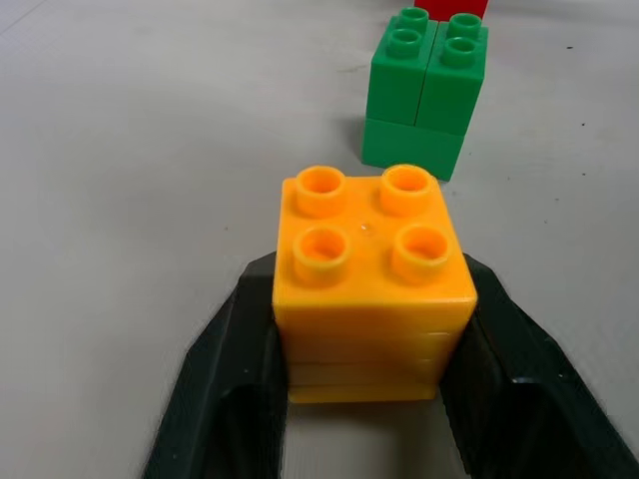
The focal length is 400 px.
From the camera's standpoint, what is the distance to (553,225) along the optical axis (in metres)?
0.125

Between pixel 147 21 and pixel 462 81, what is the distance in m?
0.186

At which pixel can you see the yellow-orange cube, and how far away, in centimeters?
[371,284], 6.4 centimeters

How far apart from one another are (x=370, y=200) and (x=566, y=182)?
9.8 centimetres

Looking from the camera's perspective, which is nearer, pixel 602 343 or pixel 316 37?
pixel 602 343

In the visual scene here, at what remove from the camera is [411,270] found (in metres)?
0.063

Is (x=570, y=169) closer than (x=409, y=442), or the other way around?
(x=409, y=442)

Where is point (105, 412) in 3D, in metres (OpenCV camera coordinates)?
(-0.049, 0.039, 0.088)

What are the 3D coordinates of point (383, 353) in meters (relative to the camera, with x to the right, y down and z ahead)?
(0.012, 0.020, 0.071)

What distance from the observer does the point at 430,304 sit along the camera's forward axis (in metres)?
0.062

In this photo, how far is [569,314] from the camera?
10.2 cm

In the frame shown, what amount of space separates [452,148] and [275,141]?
0.067m

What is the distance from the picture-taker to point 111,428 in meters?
0.086

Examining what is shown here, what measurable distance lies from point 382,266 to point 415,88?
0.073 m

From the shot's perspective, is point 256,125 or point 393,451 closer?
point 393,451

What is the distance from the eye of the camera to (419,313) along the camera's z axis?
0.207 feet

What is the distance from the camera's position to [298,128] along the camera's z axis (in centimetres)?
15.9

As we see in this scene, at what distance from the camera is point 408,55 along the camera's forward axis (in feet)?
0.378
